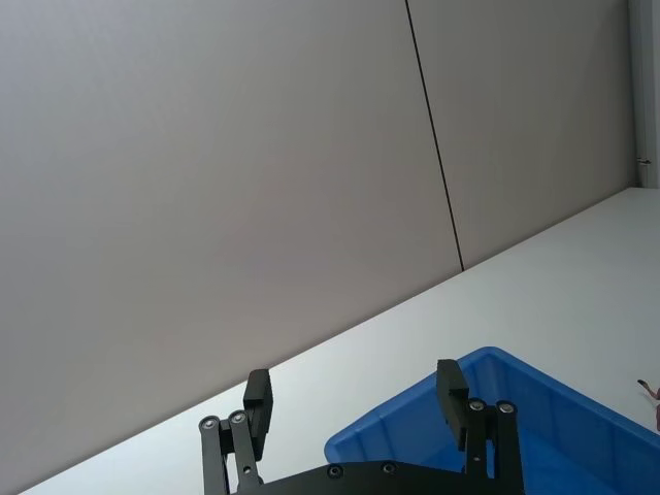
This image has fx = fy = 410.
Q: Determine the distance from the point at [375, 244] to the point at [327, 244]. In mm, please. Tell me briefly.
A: Somewhere around 78 millimetres.
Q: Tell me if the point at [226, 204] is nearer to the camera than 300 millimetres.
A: nope
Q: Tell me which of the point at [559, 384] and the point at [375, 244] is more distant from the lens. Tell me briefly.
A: Looks like the point at [375, 244].
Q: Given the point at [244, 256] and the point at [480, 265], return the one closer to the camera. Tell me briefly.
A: The point at [244, 256].
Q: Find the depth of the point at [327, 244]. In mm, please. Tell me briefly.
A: It's about 575 millimetres away.
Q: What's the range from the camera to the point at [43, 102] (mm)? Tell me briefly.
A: Around 423 millimetres.
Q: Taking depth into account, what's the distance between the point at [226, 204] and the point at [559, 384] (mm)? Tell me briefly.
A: roughly 399 millimetres
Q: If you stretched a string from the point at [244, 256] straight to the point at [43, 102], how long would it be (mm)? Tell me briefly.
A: approx 273 millimetres
